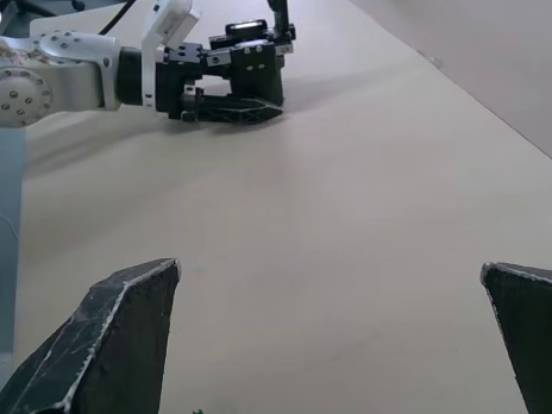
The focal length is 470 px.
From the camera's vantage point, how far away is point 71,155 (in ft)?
1.356

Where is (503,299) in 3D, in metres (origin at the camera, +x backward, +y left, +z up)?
(-0.090, -0.047, -0.019)

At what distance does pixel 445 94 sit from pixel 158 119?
0.269m

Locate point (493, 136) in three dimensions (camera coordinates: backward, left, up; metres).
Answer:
(-0.370, -0.180, 0.059)

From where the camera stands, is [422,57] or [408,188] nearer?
[408,188]

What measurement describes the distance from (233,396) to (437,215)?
0.179 metres

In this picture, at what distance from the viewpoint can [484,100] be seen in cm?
41.0

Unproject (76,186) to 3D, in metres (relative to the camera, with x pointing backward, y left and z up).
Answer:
(-0.381, 0.161, 0.016)

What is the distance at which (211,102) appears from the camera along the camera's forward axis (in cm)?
41.0

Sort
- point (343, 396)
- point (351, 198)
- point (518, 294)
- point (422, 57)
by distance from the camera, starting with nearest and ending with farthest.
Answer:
point (518, 294), point (343, 396), point (351, 198), point (422, 57)

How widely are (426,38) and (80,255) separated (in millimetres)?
417

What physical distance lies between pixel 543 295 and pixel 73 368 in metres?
0.075

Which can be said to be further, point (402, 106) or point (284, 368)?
point (402, 106)

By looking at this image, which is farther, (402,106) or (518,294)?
(402,106)

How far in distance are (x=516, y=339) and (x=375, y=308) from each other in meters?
0.180

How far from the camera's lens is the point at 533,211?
1.003 feet

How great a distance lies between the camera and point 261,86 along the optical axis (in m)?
0.409

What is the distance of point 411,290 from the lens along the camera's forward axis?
26.8 centimetres

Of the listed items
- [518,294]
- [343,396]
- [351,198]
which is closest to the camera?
[518,294]

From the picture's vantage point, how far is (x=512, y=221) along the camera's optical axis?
0.985 ft

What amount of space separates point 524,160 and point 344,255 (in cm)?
17.2

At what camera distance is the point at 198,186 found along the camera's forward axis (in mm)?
364

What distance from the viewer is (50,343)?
0.217ft
